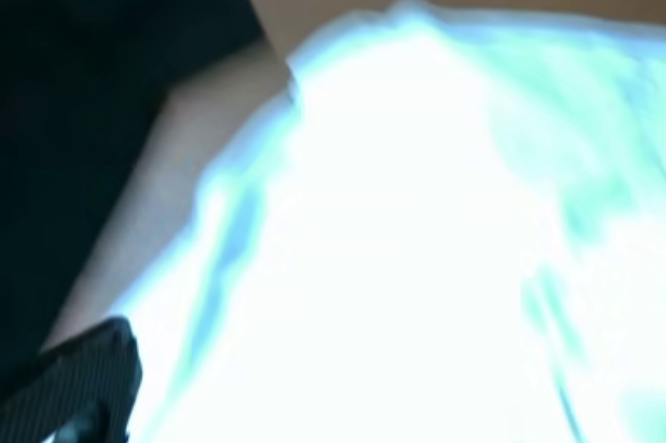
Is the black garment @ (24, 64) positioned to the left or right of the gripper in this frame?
Left, no doubt.
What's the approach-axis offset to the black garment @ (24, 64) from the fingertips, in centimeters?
Roughly 23.8 cm ahead of the tips.
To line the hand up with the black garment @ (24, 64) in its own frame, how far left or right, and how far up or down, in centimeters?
The gripper should go 22.5 cm to the left and 2.4 cm down.
